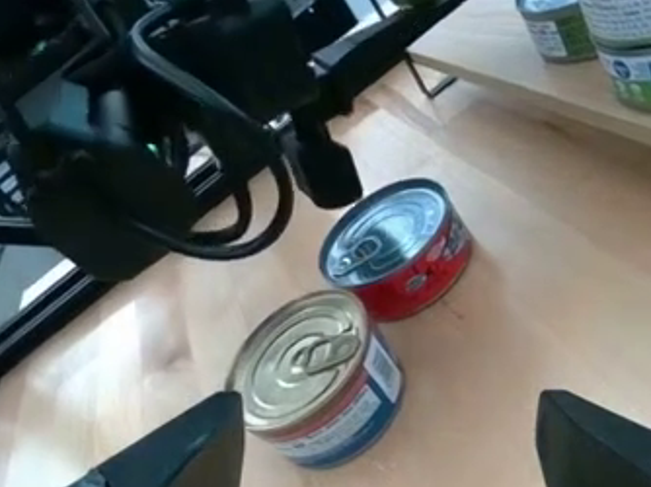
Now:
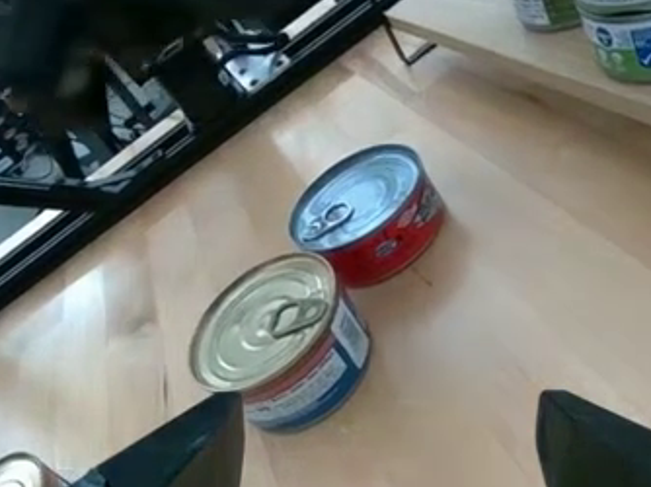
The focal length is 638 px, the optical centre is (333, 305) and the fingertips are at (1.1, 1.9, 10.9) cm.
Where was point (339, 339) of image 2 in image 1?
[372, 375]
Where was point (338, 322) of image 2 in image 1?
[370, 358]
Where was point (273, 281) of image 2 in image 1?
[305, 318]
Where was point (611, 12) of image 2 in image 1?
[627, 46]
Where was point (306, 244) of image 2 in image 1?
[337, 280]
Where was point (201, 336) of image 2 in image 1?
[236, 373]
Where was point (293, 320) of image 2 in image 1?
[326, 357]
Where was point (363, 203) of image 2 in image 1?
[392, 238]
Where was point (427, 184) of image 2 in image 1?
[455, 217]
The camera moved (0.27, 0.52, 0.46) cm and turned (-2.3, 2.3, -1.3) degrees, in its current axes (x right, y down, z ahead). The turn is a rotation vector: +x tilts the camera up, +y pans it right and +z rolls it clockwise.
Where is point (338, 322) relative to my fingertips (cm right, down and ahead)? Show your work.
Same point in image 1: (370, 358)
Lens distortion: small
Corrected for the turn = (370, 358) rotated by (2.3, -2.3, 1.3) degrees = (343, 333)
Shift in y = 333 − 322 = 11 px
Pixels from centre = 333 − 305 = 28 px
Depth = (focal length × move down − pixels from centre × move ahead) / shift = (638 × 0.52 − 28 × 0.46) / 11 = (331.76 − 12.88) / 11 = 318.88 / 11 = 29.0 cm
Right of the camera = (x − centre x) × depth / focal length = (338 − 333) × 29.0 / 638 = 0.2 cm
Down from the camera = (y − centre y) × depth / focal length = (322 − 305) × 29.0 / 638 = 0.8 cm
From the fingertips = (right, down, depth) − fingertips = (0.2, 0.8, 29.0) − (1.1, 1.9, 10.9) = (-0.9, -1.1, 18.1) cm
If I closed now, would that point be between the fingertips? no
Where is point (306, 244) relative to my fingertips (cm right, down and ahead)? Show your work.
Same point in image 1: (337, 280)
Lens distortion: small
Corrected for the turn = (337, 280) rotated by (2.3, -2.3, 1.3) degrees = (312, 254)
Shift in y = 254 − 244 = 10 px
Pixels from centre = 254 − 305 = -51 px
Depth = (focal length × move down − pixels from centre × move ahead) / shift = (638 × 0.52 − (-51) × 0.46) / 10 = (331.76 − (-23.46)) / 10 = 355.22 / 10 = 35.5 cm
Right of the camera = (x − centre x) × depth / focal length = (306 − 333) × 35.5 / 638 = -1.5 cm
Down from the camera = (y − centre y) × depth / focal length = (244 − 305) × 35.5 / 638 = -3.4 cm
From the fingertips = (right, down, depth) − fingertips = (-1.5, -3.4, 35.5) − (1.1, 1.9, 10.9) = (-2.6, -5.3, 24.6) cm
If I closed now, would that point be between the fingertips? no
